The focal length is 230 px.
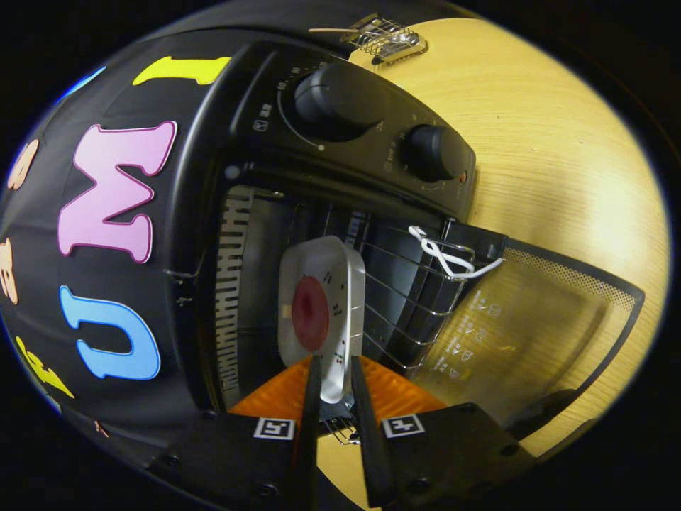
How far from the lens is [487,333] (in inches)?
5.51

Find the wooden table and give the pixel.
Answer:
(557, 142)

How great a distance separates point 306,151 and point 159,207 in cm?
51.7

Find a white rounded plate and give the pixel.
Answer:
[335, 276]

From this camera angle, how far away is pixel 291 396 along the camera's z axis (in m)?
0.087

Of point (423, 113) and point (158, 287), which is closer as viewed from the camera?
point (423, 113)

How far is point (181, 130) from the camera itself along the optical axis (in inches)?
14.91

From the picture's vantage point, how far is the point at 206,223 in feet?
0.235

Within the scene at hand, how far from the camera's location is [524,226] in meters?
0.130

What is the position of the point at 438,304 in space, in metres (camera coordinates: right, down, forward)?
(0.064, 0.036, 0.139)

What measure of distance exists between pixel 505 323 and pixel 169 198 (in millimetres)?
206

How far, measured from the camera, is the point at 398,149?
0.097 metres

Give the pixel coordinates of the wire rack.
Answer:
[414, 292]

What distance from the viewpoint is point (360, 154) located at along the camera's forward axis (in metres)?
0.086

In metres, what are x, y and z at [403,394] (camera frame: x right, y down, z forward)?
(0.030, 0.073, 0.086)

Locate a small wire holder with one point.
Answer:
(386, 35)

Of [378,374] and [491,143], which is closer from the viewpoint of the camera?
[378,374]

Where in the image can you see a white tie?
(450, 259)

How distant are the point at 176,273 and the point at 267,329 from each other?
29.2 centimetres

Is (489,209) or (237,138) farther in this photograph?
(489,209)

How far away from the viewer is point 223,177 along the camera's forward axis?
0.070 m

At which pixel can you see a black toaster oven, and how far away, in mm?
[329,163], 82 mm

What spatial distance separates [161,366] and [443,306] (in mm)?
701
